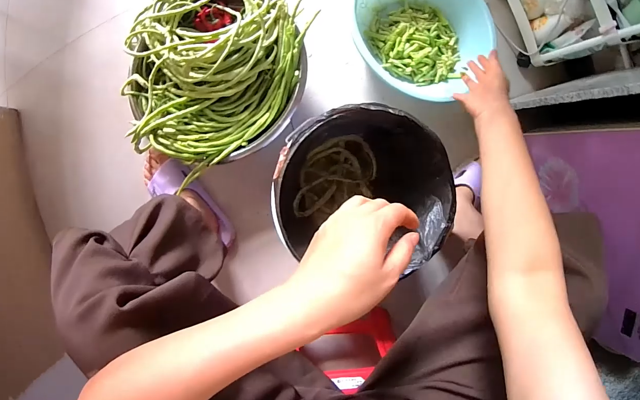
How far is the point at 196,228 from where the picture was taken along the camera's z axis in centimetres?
44.8

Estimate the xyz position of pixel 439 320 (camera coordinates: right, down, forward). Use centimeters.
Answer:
(18.3, 19.1, 44.4)

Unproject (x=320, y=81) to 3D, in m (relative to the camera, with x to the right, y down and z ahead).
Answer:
(-0.001, -0.260, 0.668)

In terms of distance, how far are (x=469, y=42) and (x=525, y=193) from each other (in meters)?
0.519

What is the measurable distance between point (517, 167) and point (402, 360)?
1.109 ft

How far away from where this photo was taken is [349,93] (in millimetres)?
689

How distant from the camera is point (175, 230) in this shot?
0.392 m

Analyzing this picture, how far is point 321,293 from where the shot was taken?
0.690 feet

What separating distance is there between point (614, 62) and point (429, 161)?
0.751 metres

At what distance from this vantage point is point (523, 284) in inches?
9.59

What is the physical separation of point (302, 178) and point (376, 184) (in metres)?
0.153

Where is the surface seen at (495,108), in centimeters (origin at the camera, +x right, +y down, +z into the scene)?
(22.7, -11.6, 35.4)

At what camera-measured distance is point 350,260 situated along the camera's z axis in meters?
0.221

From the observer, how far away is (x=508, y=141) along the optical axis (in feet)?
1.075

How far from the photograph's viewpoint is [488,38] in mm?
589

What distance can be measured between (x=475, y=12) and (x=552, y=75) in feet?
1.554

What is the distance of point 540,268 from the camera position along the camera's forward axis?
24.9 cm
